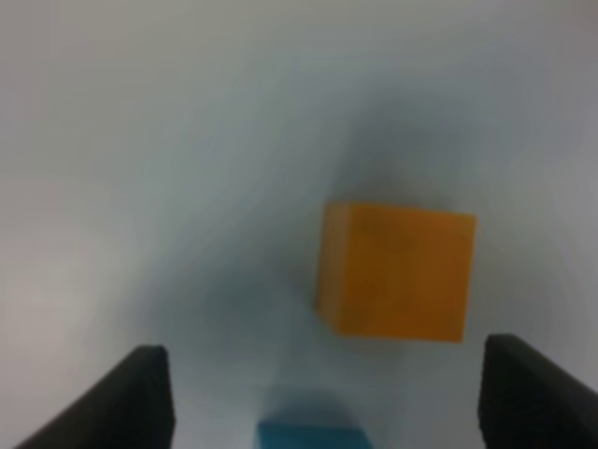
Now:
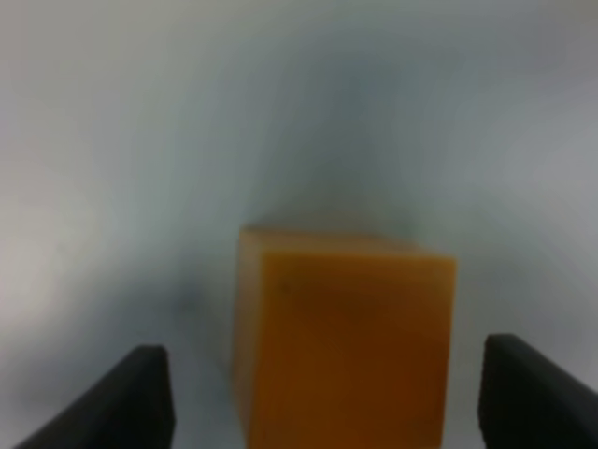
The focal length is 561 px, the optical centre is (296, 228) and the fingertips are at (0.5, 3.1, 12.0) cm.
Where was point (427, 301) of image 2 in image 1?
[455, 242]
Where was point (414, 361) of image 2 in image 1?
[445, 279]
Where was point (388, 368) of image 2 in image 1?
[428, 281]
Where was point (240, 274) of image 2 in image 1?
[325, 233]
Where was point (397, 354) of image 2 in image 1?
[434, 274]
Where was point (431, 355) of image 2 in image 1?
[456, 276]
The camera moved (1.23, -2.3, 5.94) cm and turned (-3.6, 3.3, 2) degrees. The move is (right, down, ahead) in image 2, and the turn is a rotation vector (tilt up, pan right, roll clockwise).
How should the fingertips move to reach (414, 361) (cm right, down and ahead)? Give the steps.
In image 1: (445, 279)
Lens distortion: small
With the camera's turn undone = (445, 279) rotated by (3.6, -3.3, -2) degrees = (411, 239)
Disparity in y = 239 - 361 = -122 px
Pixels from centre = 239 - 228 = 11 px
Depth = (focal length · move down - pixels from centre · move ahead) / disparity = (561 · (-2.3) - 11 · 5.94) / (-122) = (-1290.3 - 65.34) / (-122) = -1355.64 / (-122) = 11.1 cm
Right of the camera = (x - centre x) · depth / focal length = (414 - 296) · 11.1 / 561 = 2.3 cm
Down from the camera = (y - centre y) · depth / focal length = (361 - 228) · 11.1 / 561 = 2.6 cm
From the fingertips = (right, down, depth) - fingertips = (2.3, 2.6, 11.1) - (0.5, 3.1, 12.0) = (1.8, -0.5, -0.9) cm
Would closing now pinch that exact spot? yes
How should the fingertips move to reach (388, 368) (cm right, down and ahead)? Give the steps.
In image 1: (428, 281)
Lens distortion: small
With the camera's turn undone = (428, 281) rotated by (3.6, -3.3, -2) degrees = (395, 241)
Disparity in y = 241 - 368 = -127 px
Pixels from centre = 241 - 228 = 13 px
Depth = (focal length · move down - pixels from centre · move ahead) / disparity = (561 · (-2.3) - 13 · 5.94) / (-127) = (-1290.3 - 77.22) / (-127) = -1367.52 / (-127) = 10.8 cm
Right of the camera = (x - centre x) · depth / focal length = (388 - 296) · 10.8 / 561 = 1.8 cm
Down from the camera = (y - centre y) · depth / focal length = (368 - 228) · 10.8 / 561 = 2.7 cm
From the fingertips = (right, down, depth) - fingertips = (1.8, 2.7, 10.8) - (0.5, 3.1, 12.0) = (1.3, -0.4, -1.2) cm
Would closing now pinch that exact spot? yes
